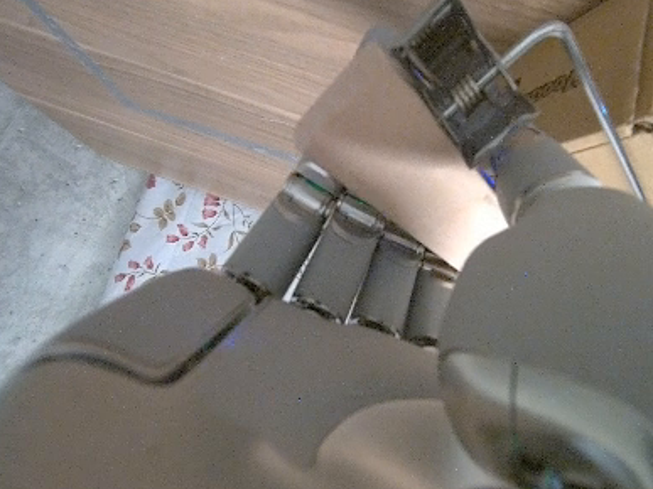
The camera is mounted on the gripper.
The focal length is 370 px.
From where this photo was taken, how far away is the spot at (48, 48)?
Answer: Approximately 0.414 m.
depth from camera for the spot at (37, 49)
Answer: Approximately 0.427 m.
Less than 0.89 m from the camera: is that where the spot at (81, 128) is? Write 1 for yes and 0 for no.
Answer: 1
